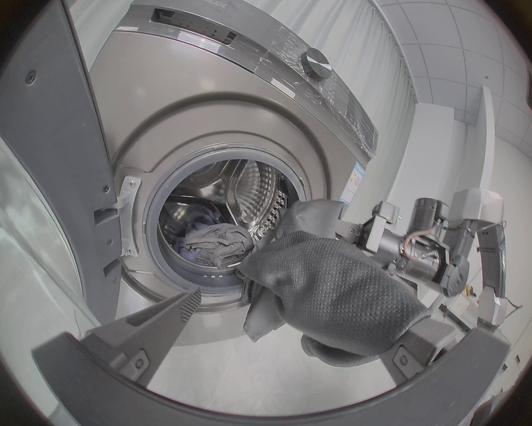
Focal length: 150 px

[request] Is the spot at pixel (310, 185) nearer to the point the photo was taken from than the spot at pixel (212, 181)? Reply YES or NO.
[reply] YES
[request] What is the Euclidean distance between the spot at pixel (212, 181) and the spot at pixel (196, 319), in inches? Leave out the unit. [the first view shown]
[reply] 16.4
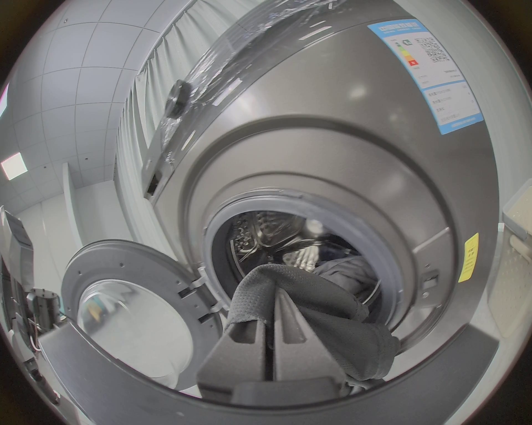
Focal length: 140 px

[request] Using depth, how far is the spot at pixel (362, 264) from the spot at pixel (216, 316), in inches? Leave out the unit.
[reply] 14.0
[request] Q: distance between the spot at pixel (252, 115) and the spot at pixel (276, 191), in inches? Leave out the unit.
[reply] 3.2
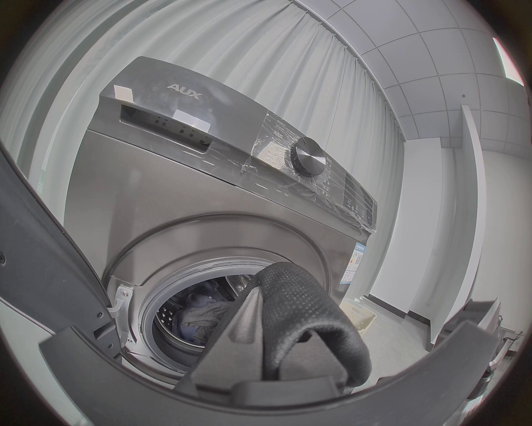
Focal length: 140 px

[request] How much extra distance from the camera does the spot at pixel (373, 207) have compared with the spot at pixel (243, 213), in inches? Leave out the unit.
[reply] 5.9
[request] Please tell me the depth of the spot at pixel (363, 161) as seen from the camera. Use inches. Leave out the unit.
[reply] 47.0
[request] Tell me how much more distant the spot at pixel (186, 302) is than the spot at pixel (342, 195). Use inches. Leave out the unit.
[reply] 6.8
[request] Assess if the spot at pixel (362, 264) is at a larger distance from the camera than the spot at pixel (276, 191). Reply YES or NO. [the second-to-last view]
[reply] YES
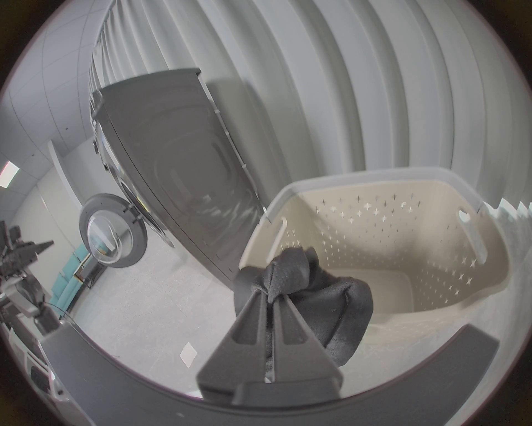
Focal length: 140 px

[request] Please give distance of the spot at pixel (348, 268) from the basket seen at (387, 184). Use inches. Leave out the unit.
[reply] 13.6
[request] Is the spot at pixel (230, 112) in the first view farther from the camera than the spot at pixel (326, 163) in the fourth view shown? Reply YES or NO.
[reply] NO
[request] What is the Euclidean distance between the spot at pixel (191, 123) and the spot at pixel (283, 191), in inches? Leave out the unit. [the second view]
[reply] 6.1
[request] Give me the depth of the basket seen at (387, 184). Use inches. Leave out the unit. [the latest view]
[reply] 9.5
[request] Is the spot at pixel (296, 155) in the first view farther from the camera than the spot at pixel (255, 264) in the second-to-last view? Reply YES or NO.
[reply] YES
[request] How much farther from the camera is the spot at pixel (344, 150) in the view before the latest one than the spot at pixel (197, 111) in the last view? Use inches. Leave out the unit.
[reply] 24.2
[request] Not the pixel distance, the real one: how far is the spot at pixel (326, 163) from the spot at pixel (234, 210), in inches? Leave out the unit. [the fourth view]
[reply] 17.6
